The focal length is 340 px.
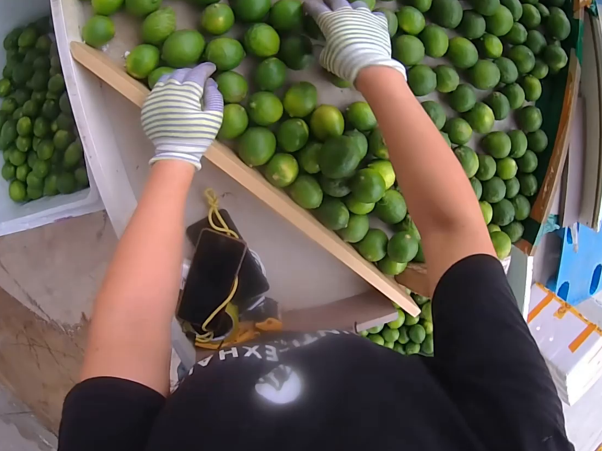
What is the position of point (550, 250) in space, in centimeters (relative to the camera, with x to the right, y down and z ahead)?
(139.1, 13.1, 149.7)

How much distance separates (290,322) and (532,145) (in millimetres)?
659

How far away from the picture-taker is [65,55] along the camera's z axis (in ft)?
1.05

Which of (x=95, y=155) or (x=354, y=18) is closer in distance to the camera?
(x=354, y=18)

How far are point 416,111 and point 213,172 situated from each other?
323mm

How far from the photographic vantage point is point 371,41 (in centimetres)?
34.2

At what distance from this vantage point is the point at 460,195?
0.31 metres

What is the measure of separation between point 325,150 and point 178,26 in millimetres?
284

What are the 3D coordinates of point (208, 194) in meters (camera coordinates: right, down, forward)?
(-0.140, -0.048, 0.500)

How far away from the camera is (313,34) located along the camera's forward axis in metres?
0.43

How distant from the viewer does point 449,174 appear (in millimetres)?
309

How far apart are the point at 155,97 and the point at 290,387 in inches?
13.30

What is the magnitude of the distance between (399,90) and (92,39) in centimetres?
42.3

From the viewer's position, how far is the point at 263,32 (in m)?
0.40

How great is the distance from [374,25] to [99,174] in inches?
16.00

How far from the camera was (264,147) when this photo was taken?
0.46 metres

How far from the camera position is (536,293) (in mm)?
1517

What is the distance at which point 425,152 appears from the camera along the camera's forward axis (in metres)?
0.32

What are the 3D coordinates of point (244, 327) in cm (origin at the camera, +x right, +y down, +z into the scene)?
(-10.5, 18.9, 60.1)
